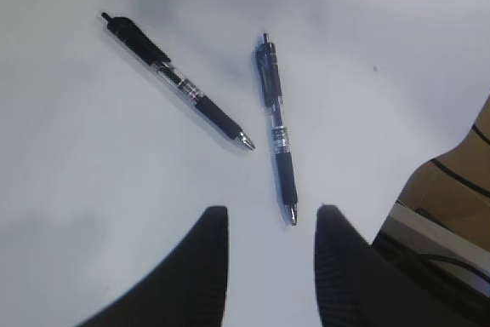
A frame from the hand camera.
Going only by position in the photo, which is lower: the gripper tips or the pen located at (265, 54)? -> the gripper tips
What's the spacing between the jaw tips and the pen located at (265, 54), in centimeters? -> 21.9 centimeters
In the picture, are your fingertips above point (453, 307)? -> yes
